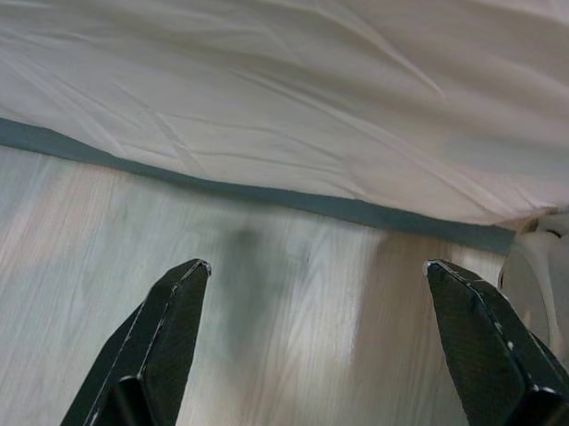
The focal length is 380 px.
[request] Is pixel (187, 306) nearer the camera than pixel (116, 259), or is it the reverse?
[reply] Pixel (187, 306)
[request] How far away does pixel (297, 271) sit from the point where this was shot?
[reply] 51.5 cm
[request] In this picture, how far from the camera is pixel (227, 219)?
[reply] 55.4 cm
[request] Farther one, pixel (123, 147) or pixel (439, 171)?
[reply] Pixel (123, 147)
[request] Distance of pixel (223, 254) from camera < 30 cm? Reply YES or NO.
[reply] NO
